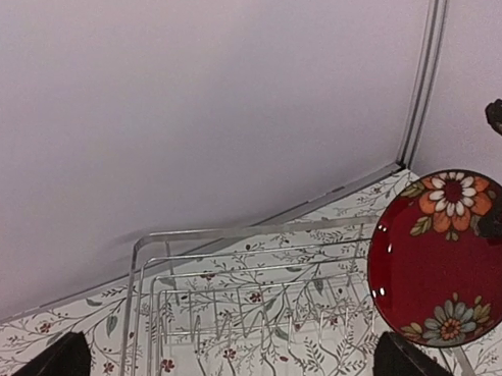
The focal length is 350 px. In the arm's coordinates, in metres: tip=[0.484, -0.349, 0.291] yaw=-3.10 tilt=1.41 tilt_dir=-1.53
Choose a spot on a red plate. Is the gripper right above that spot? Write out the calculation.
Red plate: pixel (445, 283)
Where the gripper would land: below the picture
Gap right in the picture ≈ 0.191 m
Gap up in the picture ≈ 0.114 m
Picture right, in the arm's axes = (cos(yaw), sin(yaw)) = (cos(-3.10), sin(-3.10)) = (-0.999, -0.042)
Picture up, in the arm's axes = (-sin(yaw), cos(yaw)) = (0.042, -0.999)
Move = gap right × picture right + gap up × picture up = 0.191 × (-0.999, -0.042) + 0.114 × (0.042, -0.999) = (-0.186, -0.122) m
Target = tip + move = (0.484, -0.349) + (-0.186, -0.122) = (0.298, -0.471) m
Length of the move = √((-0.186)² + (-0.122)²) = 0.222 m
Lined up (within 0.02 m)? 0.222 ≥ 0.02, so no
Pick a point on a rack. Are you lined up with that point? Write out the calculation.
Rack: pixel (255, 332)
Where the gripper would land: below the picture
Gap right in the picture ≈ 0.032 m
Gap up in the picture ≈ 0.174 m
Picture right, in the arm's axes = (cos(yaw), sin(yaw)) = (cos(-3.10), sin(-3.10)) = (-0.999, -0.042)
Picture up, in the arm's axes = (-sin(yaw), cos(yaw)) = (0.042, -0.999)
Move = gap right × picture right + gap up × picture up = 0.032 × (-0.999, -0.042) + 0.174 × (0.042, -0.999) = (-0.025, -0.175) m
Target = tip + move = (0.484, -0.349) + (-0.025, -0.175) = (0.459, -0.524) m
Length of the move = √((-0.025)² + (-0.175)²) = 0.177 m
Lined up (within 0.02 m)? 0.177 ≥ 0.02, so no
